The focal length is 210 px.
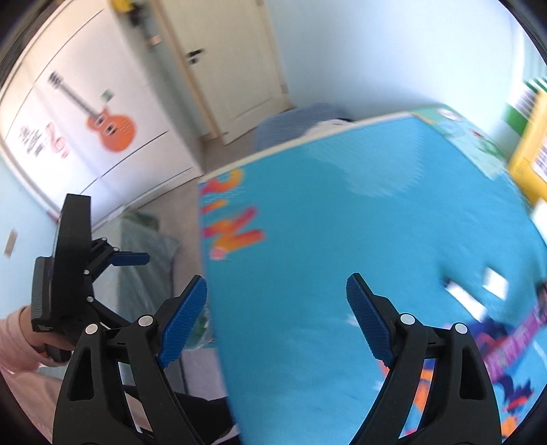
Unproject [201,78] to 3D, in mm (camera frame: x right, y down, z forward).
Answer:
(-602, -1160, 1319)

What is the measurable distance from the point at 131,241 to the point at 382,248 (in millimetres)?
1118

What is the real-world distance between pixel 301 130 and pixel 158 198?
1426 millimetres

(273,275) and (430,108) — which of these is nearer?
(273,275)

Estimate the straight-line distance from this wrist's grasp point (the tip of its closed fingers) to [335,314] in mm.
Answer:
121

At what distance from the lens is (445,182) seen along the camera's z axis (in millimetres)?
262

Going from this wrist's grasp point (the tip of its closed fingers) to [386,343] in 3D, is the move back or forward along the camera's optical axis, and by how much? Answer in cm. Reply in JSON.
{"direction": "back", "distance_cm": 6.7}

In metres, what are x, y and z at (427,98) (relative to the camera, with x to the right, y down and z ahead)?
(0.479, -0.397, 0.448)

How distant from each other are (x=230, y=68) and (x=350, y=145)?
1.636 meters

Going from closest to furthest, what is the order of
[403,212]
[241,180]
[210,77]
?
[403,212], [241,180], [210,77]

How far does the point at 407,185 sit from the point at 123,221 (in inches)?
47.70

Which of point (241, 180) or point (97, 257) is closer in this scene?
point (97, 257)

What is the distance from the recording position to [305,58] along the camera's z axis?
43.51 inches

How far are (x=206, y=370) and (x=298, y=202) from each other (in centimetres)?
100.8

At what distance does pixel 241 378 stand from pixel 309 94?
1.704m

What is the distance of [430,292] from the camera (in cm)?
18.9

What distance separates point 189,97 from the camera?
155.9cm

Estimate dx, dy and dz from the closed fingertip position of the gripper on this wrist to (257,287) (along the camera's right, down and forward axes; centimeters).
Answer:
(-2.4, 4.1, 12.0)

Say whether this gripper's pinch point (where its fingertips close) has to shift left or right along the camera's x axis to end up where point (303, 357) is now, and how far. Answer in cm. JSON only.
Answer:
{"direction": "right", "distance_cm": 2.7}

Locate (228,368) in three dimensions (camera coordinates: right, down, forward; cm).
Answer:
(-5.6, 16.8, 19.7)

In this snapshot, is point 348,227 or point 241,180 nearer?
point 348,227

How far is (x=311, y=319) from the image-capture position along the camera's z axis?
21.2cm

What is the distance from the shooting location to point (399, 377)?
0.138ft

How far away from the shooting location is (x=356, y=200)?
0.285 meters

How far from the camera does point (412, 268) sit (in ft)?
0.696

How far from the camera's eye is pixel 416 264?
8.38 inches

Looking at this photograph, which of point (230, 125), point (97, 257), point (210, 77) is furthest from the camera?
point (230, 125)
